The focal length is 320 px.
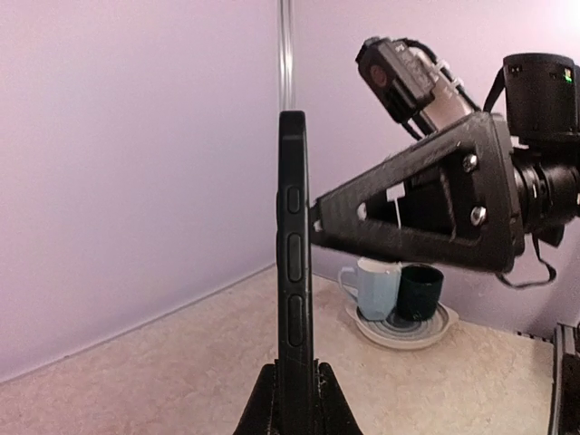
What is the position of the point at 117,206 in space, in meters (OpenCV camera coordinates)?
(-0.324, -0.022, 0.538)

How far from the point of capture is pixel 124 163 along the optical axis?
1.757ft

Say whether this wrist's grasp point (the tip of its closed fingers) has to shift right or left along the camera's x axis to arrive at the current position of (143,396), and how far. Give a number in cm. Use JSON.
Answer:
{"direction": "left", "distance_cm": 22.5}

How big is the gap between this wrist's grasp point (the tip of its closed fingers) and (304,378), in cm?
2.9

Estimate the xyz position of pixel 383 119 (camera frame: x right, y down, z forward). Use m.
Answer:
(0.206, -0.219, 0.670)

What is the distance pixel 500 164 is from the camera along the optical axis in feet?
0.37

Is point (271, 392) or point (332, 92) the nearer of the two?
point (271, 392)

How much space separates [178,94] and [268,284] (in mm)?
475

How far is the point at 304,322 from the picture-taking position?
7.1 centimetres

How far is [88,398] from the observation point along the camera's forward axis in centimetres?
37.2

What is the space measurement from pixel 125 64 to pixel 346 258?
26.79 inches

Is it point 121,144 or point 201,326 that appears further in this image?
point 201,326

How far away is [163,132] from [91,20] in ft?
0.88

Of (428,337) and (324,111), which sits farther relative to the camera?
(324,111)

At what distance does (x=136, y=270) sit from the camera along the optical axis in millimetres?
588

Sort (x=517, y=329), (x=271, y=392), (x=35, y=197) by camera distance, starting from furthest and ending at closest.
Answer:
(x=517, y=329) > (x=35, y=197) > (x=271, y=392)

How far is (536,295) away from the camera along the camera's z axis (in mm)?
519

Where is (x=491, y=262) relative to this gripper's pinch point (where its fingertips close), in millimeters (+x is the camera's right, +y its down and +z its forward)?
(87, -31, 27)

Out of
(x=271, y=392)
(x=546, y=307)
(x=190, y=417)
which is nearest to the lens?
(x=271, y=392)

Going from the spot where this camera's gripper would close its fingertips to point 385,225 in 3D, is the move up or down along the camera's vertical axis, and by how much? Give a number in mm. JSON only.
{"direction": "up", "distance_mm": 48}

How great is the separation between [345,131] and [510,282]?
1.679ft

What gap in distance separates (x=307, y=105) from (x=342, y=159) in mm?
172

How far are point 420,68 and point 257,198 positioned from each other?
26.48 inches

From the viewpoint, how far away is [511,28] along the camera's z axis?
1.408 ft

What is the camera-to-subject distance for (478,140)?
114mm

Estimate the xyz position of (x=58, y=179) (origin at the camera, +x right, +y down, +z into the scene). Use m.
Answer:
(-0.395, -0.065, 0.443)

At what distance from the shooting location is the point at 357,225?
12.7 centimetres
